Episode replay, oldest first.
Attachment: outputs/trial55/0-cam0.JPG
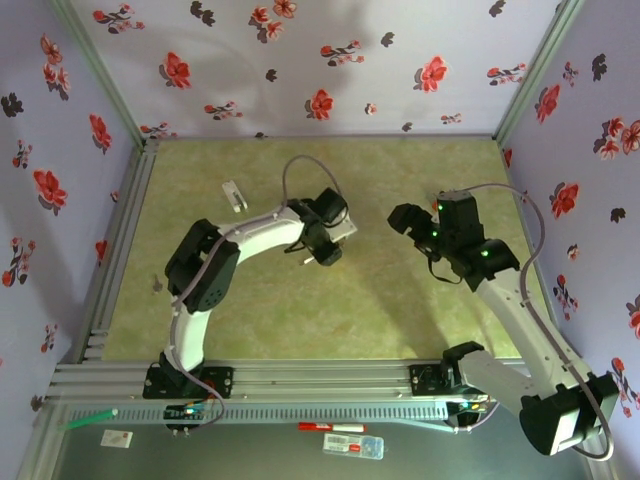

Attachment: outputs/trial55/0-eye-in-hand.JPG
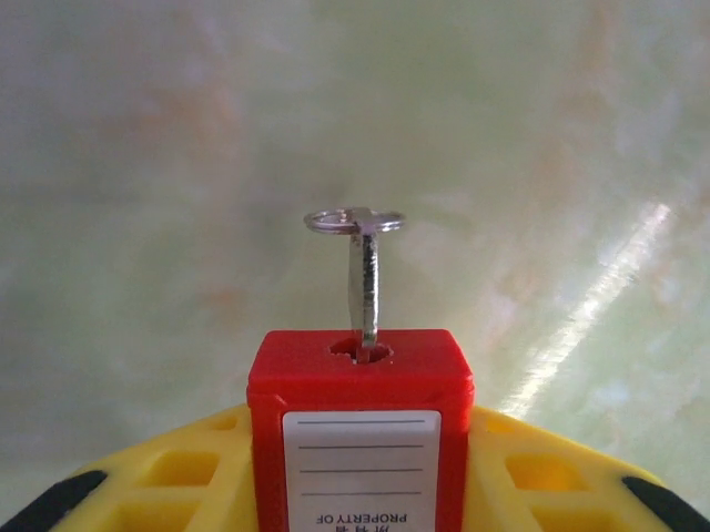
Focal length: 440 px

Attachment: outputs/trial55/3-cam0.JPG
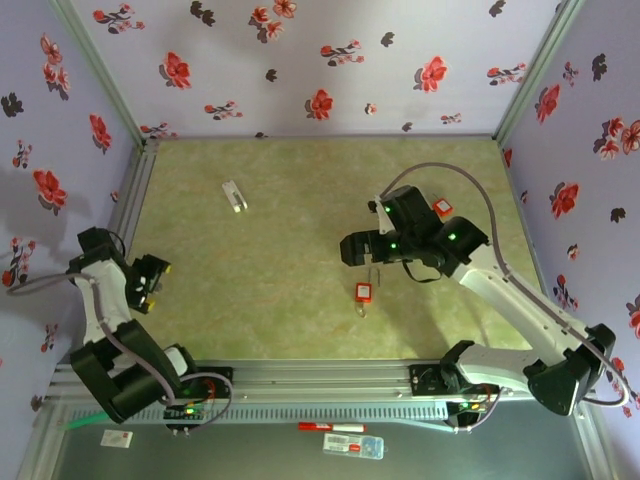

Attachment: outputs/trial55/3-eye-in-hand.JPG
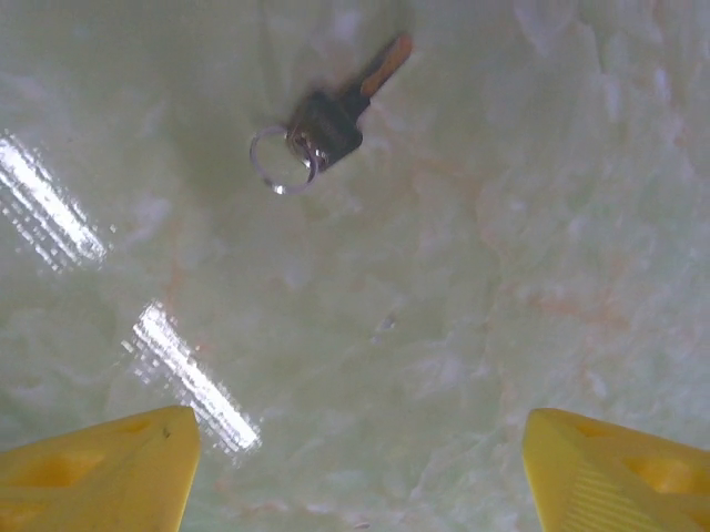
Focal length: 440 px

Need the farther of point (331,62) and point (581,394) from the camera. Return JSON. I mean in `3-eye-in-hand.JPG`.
{"value": "point (581,394)"}
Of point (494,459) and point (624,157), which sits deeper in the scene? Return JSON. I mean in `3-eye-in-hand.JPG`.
{"value": "point (494,459)"}
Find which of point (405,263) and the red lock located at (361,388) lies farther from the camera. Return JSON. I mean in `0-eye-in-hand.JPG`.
{"value": "point (405,263)"}
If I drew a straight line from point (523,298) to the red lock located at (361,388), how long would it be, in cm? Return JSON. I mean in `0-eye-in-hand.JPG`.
{"value_cm": 6.4}
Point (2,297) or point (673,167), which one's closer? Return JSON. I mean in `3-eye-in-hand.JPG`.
{"value": "point (2,297)"}
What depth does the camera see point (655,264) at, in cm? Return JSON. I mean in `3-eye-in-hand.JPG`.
{"value_cm": 22.3}
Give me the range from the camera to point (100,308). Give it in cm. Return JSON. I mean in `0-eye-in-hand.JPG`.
{"value_cm": 11.9}
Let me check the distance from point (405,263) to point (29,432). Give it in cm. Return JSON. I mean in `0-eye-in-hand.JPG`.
{"value_cm": 11.8}
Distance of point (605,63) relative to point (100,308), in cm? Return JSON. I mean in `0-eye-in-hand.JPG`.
{"value_cm": 14.7}
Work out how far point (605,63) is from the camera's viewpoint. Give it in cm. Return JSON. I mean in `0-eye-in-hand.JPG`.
{"value_cm": 10.9}
